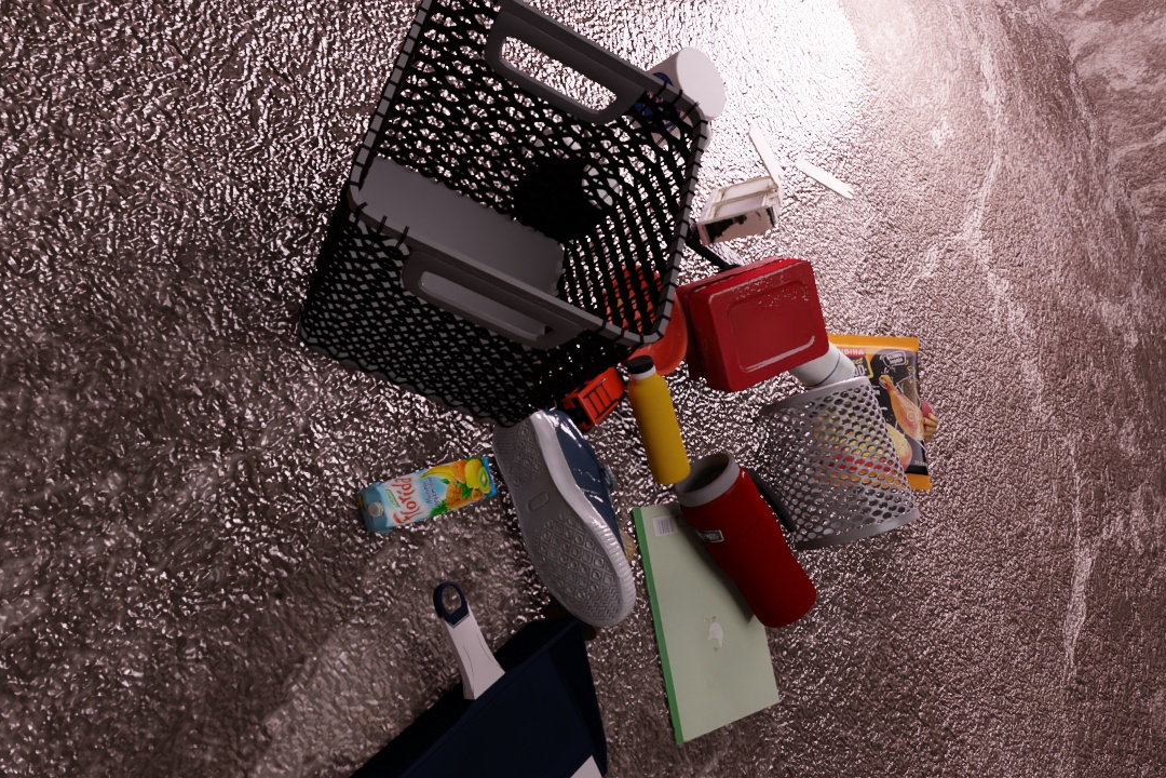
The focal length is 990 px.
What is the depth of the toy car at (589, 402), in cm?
104.2
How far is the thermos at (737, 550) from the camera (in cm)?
111.9
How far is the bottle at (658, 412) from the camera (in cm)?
107.3
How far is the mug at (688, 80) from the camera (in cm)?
122.9
